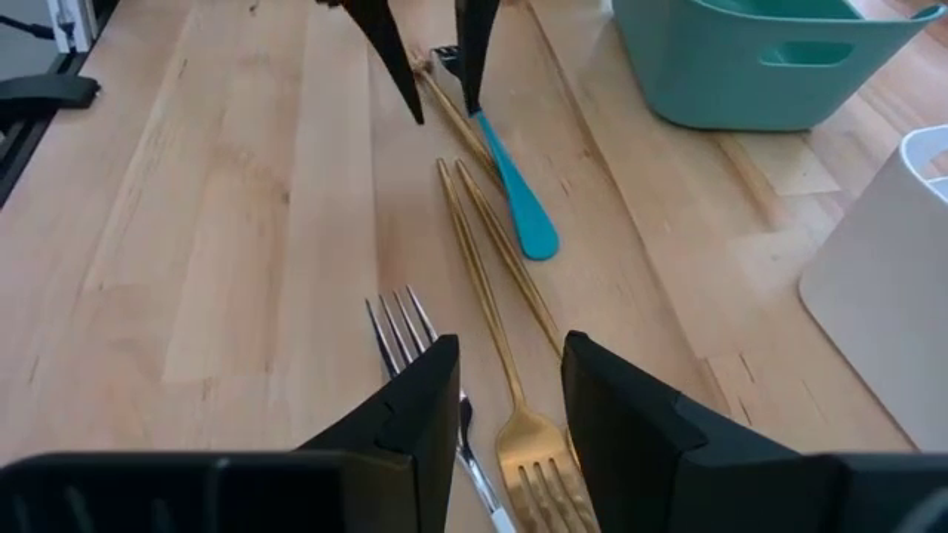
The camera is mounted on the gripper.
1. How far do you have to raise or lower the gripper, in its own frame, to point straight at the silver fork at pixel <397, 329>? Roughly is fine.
You'd move 5 centimeters down.
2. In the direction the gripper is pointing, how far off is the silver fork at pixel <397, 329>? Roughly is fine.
10 centimeters from the fingertips.
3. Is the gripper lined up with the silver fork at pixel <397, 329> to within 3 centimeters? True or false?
false
